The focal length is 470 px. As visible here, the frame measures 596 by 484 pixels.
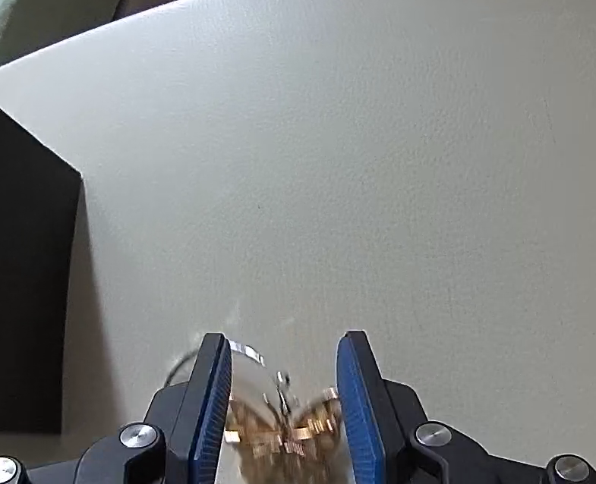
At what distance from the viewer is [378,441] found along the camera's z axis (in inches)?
3.05

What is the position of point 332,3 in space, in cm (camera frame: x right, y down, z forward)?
(1.6, -10.4, 18.5)

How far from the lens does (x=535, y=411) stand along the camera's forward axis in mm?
112

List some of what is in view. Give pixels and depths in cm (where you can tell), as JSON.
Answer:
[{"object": "thin silver hoop", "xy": [247, 352]}, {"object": "white table", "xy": [502, 163], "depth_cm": 14.0}, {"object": "box", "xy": [12, 284], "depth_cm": 14.8}]

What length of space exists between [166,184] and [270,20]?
0.287 feet

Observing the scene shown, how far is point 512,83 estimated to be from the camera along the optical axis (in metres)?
0.148

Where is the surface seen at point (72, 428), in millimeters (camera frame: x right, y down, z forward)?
(-82, 69, 147)

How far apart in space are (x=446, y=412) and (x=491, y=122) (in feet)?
0.310

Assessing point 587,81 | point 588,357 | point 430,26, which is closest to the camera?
point 588,357

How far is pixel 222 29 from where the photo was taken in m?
0.198

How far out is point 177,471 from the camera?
0.073 m

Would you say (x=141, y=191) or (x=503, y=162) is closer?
(x=503, y=162)

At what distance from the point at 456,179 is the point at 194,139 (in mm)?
100

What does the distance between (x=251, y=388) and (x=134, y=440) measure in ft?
0.214

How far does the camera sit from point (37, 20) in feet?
1.170

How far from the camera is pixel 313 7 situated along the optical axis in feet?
0.615

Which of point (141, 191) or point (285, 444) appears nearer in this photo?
point (285, 444)

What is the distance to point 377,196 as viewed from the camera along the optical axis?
14.9 centimetres
